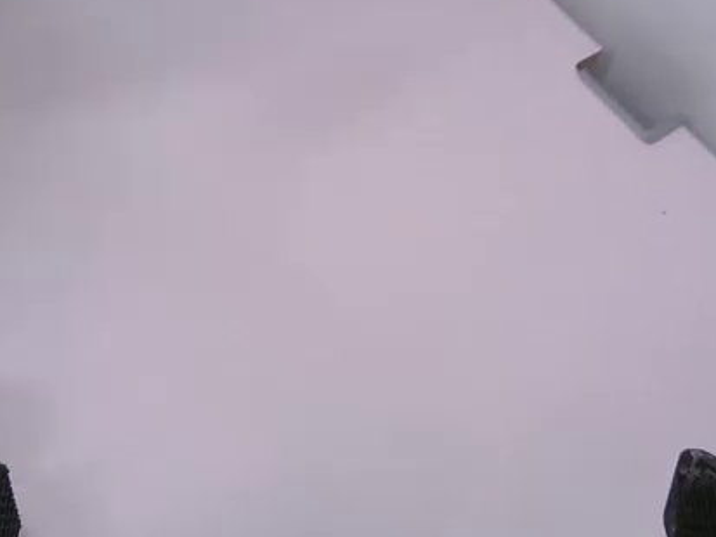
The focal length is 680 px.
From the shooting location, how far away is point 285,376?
287mm

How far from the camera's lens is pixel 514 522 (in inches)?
10.95

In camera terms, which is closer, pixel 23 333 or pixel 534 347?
pixel 23 333

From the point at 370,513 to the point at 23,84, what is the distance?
0.850ft

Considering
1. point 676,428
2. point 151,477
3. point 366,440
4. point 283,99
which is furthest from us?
point 283,99

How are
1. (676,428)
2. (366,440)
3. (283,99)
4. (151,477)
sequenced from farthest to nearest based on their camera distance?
(283,99) > (676,428) > (366,440) > (151,477)

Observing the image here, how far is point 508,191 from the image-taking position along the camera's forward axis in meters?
0.352

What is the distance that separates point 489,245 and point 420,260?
0.123 ft

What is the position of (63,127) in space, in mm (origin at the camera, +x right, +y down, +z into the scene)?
(-142, -68, 320)

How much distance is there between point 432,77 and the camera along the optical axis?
377 millimetres

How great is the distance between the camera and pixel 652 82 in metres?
0.425

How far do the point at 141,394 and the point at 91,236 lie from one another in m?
0.076

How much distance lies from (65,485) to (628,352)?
25.0 cm

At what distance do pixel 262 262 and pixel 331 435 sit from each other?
0.272 feet

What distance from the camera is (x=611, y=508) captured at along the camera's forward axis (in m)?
0.288

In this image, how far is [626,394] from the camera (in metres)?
0.313

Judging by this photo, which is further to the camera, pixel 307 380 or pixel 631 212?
pixel 631 212

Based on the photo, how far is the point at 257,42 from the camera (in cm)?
36.5

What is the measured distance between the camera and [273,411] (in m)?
0.279

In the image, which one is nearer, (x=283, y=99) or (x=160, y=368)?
(x=160, y=368)

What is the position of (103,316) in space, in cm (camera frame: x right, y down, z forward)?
(-10.7, 2.0, 28.3)

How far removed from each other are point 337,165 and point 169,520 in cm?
17.9

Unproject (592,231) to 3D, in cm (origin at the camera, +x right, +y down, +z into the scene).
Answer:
(11.9, -1.9, 35.1)
